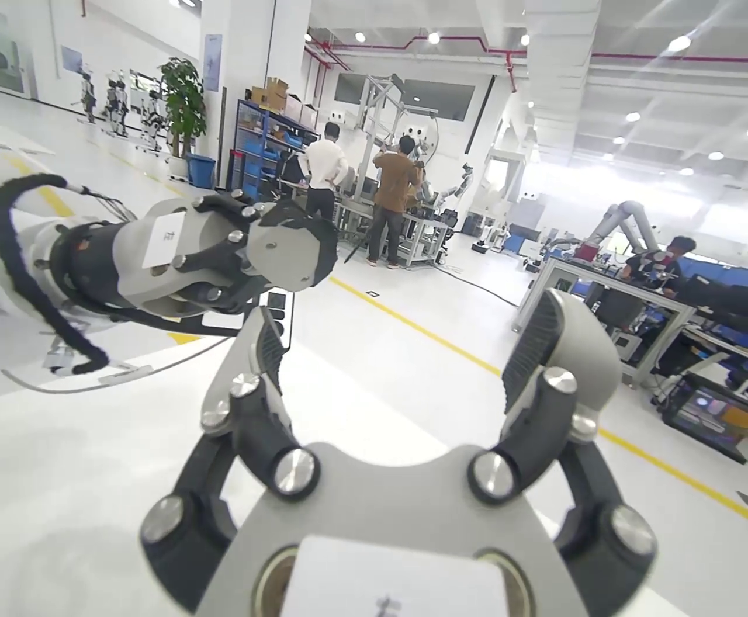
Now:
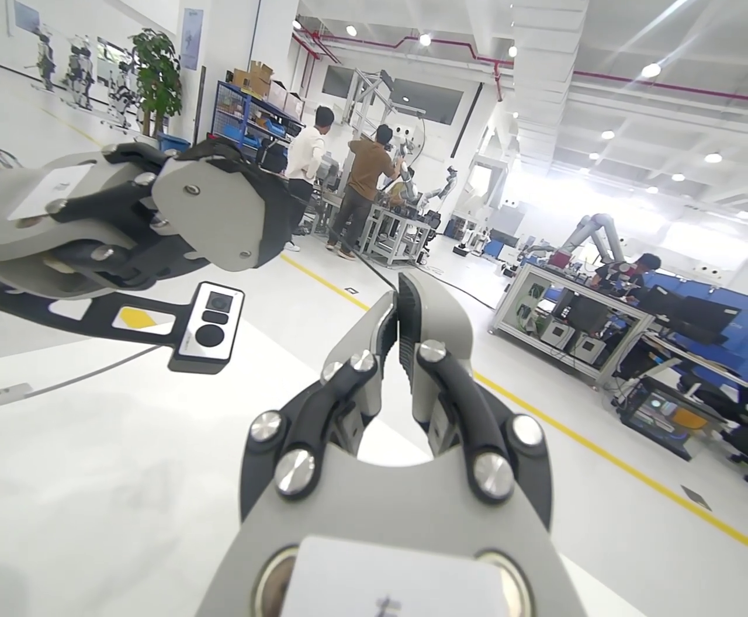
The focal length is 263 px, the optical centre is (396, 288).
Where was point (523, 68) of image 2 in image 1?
[537, 56]
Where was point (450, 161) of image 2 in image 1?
[465, 158]
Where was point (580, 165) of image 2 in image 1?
[604, 150]
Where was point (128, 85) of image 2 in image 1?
[158, 111]
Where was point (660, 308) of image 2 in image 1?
[701, 299]
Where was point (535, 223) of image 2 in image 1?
[557, 215]
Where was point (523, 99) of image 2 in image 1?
[538, 87]
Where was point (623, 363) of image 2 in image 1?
[662, 359]
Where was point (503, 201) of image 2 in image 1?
[522, 194]
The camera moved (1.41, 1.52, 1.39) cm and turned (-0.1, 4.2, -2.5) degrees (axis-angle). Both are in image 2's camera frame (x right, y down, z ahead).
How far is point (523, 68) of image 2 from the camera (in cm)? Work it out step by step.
In image 1: (537, 56)
Lens distortion: small
With the camera's turn undone = (537, 56) rotated by (0.1, -4.2, 2.5) degrees = (523, 69)
Shift in y = 69 - 68 = 1 px, too small to triangulate
Estimated depth ≈ 384.2 cm
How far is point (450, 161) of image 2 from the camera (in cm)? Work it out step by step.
In image 1: (465, 158)
Lens distortion: small
With the camera's turn undone = (465, 158) rotated by (0.1, -4.2, 2.5) degrees = (450, 162)
Shift in y = 162 - 161 = 1 px, too small to triangulate
Estimated depth ≈ 562.1 cm
